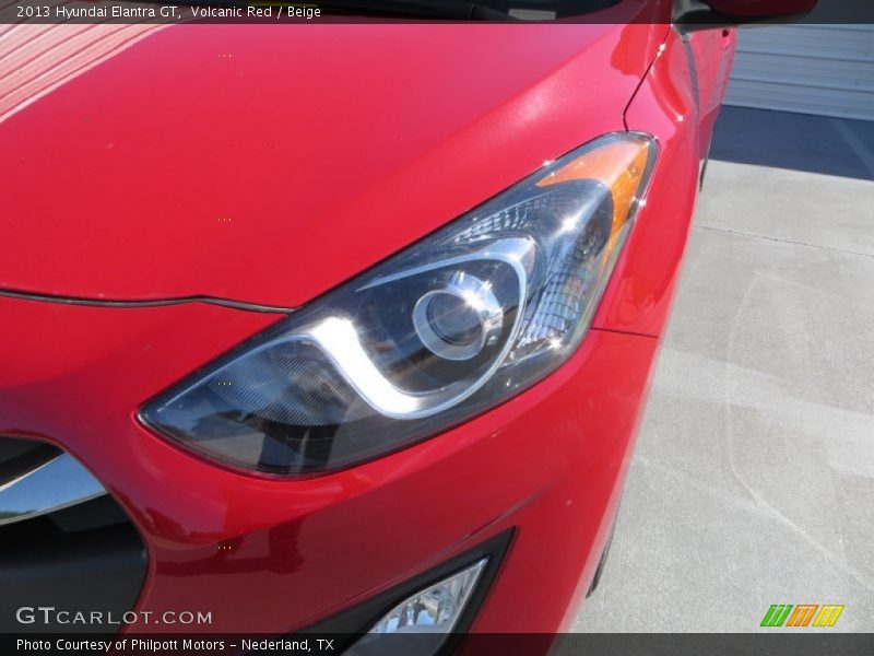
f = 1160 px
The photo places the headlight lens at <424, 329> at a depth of 1.178 metres.
